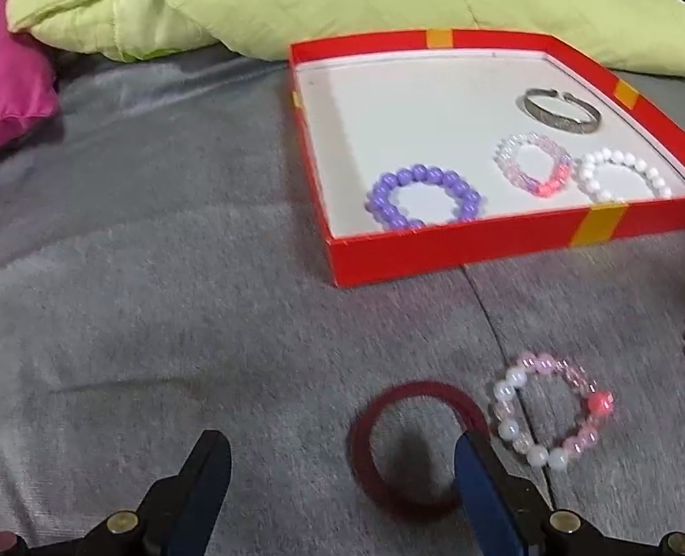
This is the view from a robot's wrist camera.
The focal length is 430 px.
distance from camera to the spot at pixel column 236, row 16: 325 millimetres
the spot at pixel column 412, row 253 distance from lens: 185 millimetres
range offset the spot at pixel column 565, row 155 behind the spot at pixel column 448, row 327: 61 millimetres
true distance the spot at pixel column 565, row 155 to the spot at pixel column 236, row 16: 293 millimetres
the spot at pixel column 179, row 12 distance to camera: 322 millimetres
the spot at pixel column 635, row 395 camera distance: 142 millimetres
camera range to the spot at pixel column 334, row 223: 218 millimetres
